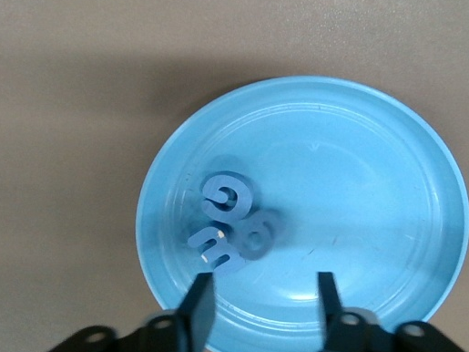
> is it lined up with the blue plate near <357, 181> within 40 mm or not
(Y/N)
N
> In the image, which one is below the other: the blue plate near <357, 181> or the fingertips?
The fingertips appear below the blue plate near <357, 181> in the image.
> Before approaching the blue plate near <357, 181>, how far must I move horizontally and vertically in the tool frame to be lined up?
The gripper should go 5.4 cm right and 4.1 cm up.
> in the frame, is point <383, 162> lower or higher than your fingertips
In the frame, point <383, 162> appears higher than the fingertips.
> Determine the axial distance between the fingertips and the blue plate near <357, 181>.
Still 5.9 cm.
